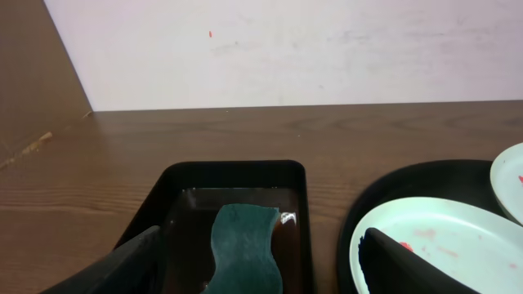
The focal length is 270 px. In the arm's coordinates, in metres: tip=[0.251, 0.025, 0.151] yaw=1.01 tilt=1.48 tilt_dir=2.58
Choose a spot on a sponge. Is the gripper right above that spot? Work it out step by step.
Sponge: at (243, 245)
Going straight down, the gripper lands: below the image
Gap right in the image ~ -0.028 m
Gap up in the image ~ 0.106 m
Image right, in the arm's axes = (cos(yaw), sin(yaw)) = (cos(1.01), sin(1.01)) = (0.532, 0.847)
Image up, in the arm's axes = (-sin(yaw), cos(yaw)) = (-0.847, 0.532)
Move = gap right * image right + gap up * image up = -0.028 * (0.532, 0.847) + 0.106 * (-0.847, 0.532) = (-0.105, 0.033) m
Target = tip + move = (0.251, 0.025) + (-0.105, 0.033) = (0.146, 0.058) m
Distance to move = sqrt((-0.105)**2 + 0.033**2) = 0.110 m
Lined up (within 0.02 m)? 0.110 >= 0.02, so no
